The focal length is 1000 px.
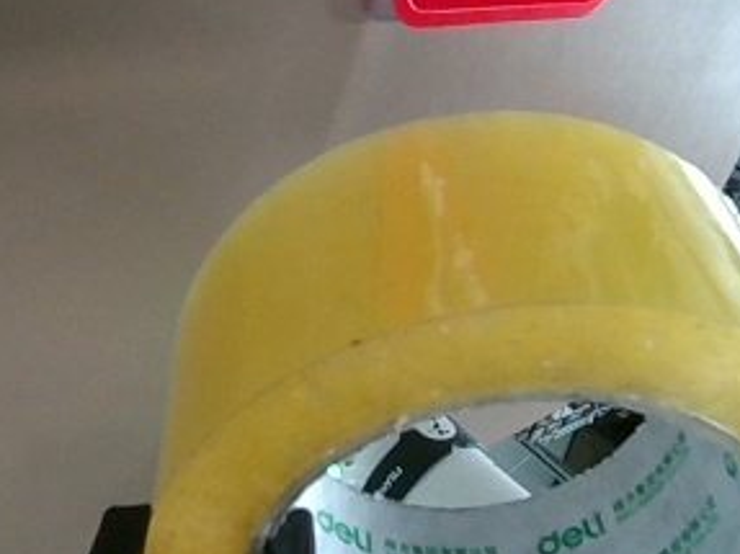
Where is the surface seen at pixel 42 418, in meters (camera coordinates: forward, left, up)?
(0.717, 0.238, -0.103)

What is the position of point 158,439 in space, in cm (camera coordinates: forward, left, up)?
(83.5, 17.7, -13.4)

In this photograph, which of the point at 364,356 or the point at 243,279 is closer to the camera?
the point at 364,356

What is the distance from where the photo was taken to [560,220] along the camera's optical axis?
0.128m

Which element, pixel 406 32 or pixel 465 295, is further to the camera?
pixel 406 32

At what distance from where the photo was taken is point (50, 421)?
726 millimetres

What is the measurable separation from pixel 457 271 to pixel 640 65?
0.979 meters

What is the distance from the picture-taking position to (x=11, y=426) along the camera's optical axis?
2.299 feet

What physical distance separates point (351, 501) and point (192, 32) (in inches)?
18.15

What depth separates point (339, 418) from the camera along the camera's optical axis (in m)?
0.124

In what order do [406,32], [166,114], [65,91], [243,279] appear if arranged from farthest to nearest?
[406,32] > [166,114] > [65,91] > [243,279]

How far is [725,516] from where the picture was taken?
0.171 m

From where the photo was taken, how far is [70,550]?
32.97 inches

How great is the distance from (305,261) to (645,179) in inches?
1.89

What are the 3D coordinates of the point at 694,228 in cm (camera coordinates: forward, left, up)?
(13.6, -4.2, 0.7)

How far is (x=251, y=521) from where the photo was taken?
0.135 meters

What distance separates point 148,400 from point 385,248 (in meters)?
0.695

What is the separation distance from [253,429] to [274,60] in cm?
57.4

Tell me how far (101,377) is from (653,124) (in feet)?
2.294

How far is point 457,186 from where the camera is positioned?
0.438 feet

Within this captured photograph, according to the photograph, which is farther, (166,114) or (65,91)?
(166,114)

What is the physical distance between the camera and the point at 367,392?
122 millimetres

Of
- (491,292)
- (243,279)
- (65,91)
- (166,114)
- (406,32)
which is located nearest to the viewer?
(491,292)
